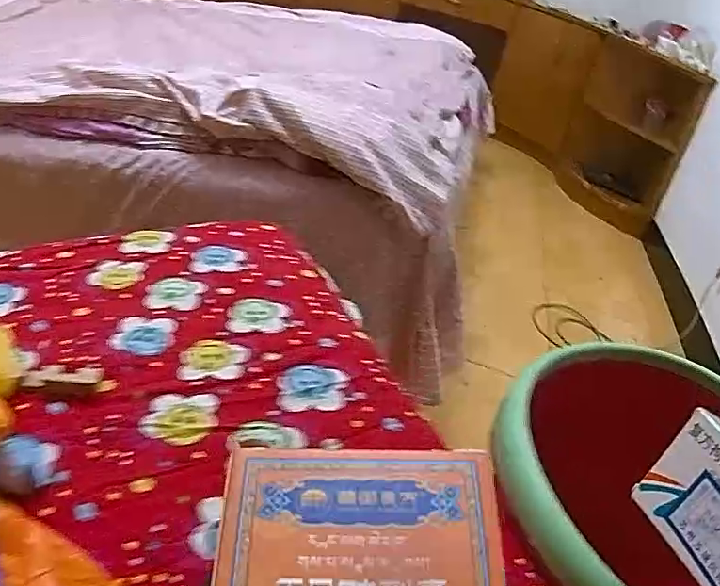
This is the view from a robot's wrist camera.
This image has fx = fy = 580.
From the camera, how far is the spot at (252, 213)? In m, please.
about 0.840 m
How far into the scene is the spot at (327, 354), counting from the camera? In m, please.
about 0.338 m
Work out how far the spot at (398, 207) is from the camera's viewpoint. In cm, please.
about 79.9 cm
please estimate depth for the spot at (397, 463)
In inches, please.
about 3.5 in
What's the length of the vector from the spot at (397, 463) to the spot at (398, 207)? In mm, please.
about 725 mm
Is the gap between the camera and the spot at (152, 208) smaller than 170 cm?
yes
